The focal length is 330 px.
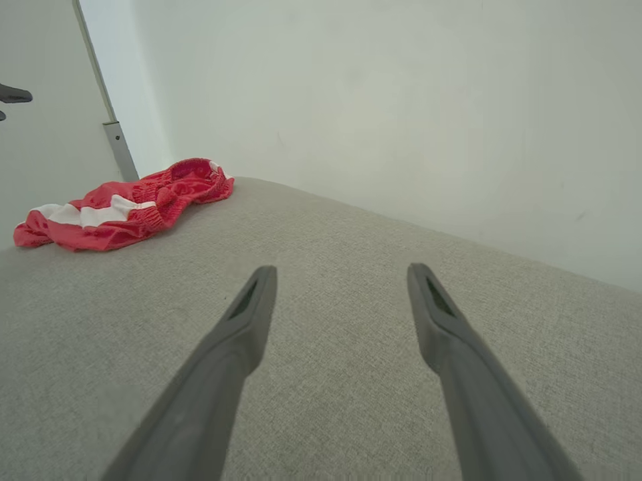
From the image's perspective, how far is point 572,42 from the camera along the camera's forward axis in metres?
0.346

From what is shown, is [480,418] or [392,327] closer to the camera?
[480,418]

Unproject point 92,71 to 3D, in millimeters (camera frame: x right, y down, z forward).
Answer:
(-622, -461, 964)

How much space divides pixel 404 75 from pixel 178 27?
2.108 feet

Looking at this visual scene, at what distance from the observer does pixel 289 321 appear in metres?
0.228

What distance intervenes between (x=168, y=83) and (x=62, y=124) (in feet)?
0.988

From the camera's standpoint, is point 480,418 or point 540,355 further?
point 540,355

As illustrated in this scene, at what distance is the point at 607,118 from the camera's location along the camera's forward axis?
343mm

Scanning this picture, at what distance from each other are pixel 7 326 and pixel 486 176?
55.4cm

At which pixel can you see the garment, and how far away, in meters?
(121, 211), 0.370 meters

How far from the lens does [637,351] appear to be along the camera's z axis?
0.587 feet

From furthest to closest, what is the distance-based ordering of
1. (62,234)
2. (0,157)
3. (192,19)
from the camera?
(0,157)
(192,19)
(62,234)

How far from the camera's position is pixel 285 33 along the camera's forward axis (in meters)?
0.627

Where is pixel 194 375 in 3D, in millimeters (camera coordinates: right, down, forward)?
(-28, 30, 73)

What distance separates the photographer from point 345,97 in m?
0.584

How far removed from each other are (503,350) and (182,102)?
1.011 m

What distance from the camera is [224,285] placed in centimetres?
27.3

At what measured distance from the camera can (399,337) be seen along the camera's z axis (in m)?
0.207
